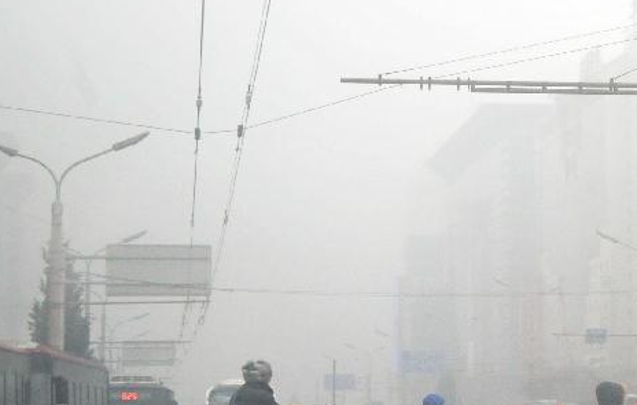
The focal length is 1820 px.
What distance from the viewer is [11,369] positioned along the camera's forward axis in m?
33.0

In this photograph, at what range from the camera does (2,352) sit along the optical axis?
1266 inches

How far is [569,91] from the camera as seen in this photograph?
89.8ft

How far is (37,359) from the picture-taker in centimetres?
3631

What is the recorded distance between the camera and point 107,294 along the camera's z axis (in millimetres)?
69860

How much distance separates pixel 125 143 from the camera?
164 ft

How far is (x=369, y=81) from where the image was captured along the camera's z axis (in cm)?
2688

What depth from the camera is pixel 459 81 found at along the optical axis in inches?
1060
